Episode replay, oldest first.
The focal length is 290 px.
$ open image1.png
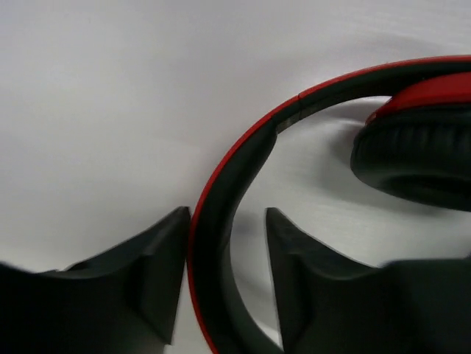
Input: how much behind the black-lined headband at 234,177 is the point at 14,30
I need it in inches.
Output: 1.9
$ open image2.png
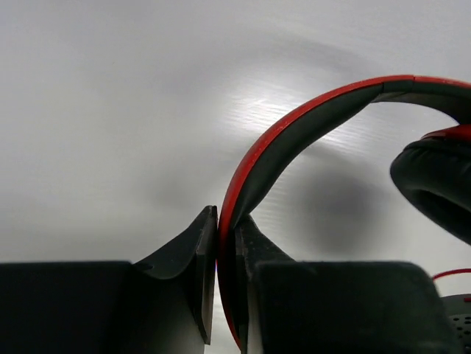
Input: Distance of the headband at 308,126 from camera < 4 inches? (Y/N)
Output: N
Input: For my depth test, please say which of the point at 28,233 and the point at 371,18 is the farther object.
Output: point at 371,18
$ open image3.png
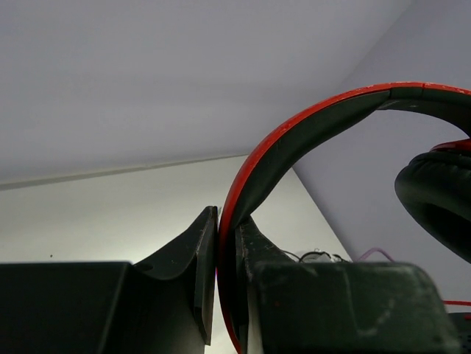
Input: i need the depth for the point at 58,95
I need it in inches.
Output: 19.2
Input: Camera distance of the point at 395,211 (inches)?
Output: 33.1
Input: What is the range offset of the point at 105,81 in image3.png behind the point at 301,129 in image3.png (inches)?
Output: 15.2
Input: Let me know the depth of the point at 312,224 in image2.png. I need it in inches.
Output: 9.3
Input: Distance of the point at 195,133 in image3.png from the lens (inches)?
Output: 30.5
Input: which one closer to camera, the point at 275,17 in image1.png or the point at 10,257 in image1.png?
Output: point at 275,17 in image1.png
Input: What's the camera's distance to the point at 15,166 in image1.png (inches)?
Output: 7.7
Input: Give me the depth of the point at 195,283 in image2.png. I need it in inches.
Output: 2.6
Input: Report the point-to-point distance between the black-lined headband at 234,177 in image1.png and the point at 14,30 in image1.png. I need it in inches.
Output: 7.3
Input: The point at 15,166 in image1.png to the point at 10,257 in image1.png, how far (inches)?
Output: 2.5
